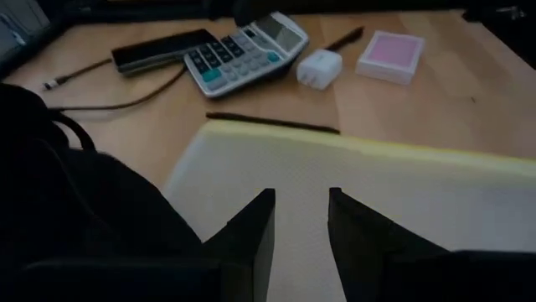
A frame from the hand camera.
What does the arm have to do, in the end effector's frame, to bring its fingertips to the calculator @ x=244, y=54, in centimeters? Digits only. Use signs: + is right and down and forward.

-4.5, -5.7, 28.5

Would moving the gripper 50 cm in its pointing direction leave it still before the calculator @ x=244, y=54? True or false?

false

